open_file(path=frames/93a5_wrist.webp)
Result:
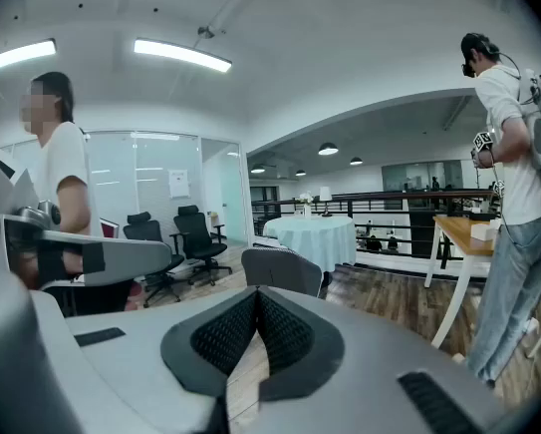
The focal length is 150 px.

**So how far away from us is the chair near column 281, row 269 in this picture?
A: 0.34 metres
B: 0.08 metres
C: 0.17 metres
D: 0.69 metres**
D

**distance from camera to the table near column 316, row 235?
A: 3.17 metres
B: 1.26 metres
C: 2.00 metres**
B

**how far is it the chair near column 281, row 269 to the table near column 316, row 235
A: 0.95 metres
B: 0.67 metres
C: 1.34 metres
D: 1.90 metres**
B

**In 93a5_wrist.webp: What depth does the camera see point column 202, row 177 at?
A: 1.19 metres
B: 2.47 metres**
B

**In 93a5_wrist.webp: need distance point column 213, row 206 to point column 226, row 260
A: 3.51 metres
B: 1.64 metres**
B

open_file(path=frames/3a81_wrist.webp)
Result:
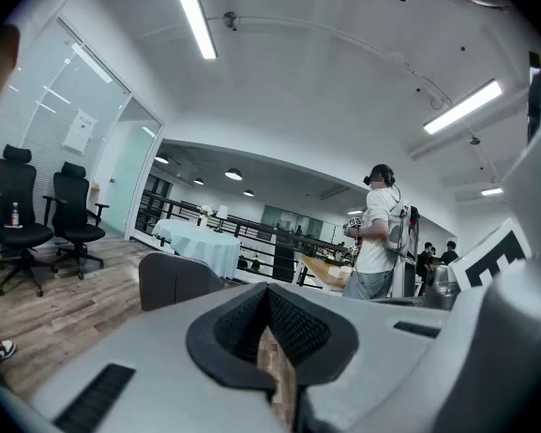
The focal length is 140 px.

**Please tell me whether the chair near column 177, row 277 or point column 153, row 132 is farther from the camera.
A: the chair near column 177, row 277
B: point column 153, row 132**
B

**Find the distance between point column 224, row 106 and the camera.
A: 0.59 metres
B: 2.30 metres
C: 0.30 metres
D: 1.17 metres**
B

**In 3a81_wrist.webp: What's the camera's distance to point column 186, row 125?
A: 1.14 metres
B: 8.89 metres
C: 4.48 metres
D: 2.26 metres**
D

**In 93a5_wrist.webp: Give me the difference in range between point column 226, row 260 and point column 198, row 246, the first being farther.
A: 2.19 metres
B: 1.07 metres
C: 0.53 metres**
C

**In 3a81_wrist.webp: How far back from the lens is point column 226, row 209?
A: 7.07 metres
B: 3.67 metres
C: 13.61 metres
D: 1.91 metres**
D

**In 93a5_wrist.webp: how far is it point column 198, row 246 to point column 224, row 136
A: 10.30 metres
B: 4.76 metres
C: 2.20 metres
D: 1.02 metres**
C

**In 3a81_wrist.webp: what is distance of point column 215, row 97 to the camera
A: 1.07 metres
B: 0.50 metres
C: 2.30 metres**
C

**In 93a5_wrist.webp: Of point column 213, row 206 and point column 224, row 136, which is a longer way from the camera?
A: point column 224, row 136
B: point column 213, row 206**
B

